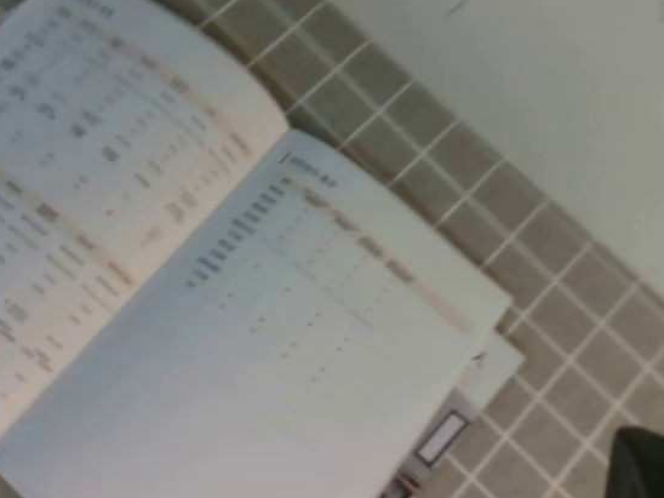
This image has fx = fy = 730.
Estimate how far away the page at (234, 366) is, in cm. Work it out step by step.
True size ≈ 19.9 cm
Endpoints: (148, 286), (373, 497)
Size in pixels = √((373 - 148)² + (497 - 286)²) = 308 px
Depth = focal length × true size / size in pixels = 730 × 19.9 / 308 = 47.2 cm
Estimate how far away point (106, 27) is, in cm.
48.2
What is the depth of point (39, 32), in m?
0.482
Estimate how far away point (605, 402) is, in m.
0.527
